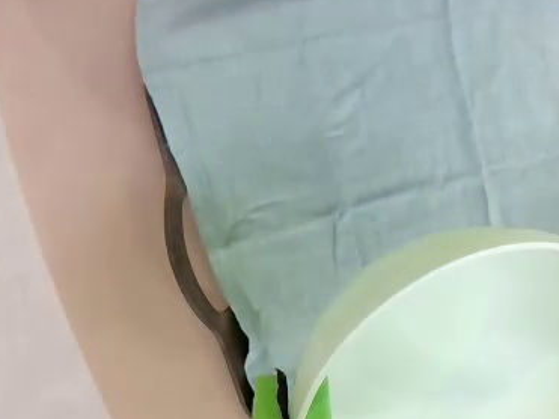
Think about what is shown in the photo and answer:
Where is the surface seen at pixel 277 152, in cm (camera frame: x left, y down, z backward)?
(0.1, -3.8, -37.0)

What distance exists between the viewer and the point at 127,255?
390 mm

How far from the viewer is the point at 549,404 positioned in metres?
0.169

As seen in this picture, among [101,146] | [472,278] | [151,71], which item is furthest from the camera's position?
[101,146]

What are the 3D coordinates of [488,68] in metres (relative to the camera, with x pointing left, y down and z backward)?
(-0.145, -0.101, -0.357)

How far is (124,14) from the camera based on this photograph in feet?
1.183

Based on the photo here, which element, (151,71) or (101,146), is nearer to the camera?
(151,71)

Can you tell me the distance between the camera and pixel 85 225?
38.8cm

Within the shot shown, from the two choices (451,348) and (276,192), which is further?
(276,192)

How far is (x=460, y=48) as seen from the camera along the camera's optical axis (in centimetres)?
35.5

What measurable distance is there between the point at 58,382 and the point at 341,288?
1.238 metres

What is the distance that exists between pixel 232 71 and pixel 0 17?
19.0cm

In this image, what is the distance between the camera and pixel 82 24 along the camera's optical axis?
36.3cm

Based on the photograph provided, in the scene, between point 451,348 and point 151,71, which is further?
point 151,71

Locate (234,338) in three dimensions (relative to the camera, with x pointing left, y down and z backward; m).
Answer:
(0.033, 0.091, -0.380)

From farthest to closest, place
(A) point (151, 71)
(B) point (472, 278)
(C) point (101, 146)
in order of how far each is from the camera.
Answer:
(C) point (101, 146) → (A) point (151, 71) → (B) point (472, 278)

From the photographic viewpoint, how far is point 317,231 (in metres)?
0.378

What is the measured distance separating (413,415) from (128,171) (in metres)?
0.275

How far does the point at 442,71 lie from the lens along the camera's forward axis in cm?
35.8

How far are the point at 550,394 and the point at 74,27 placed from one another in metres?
0.368

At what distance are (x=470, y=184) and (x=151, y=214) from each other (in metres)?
0.228

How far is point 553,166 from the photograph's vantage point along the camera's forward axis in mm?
368

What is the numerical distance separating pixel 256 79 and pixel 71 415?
1.331 meters
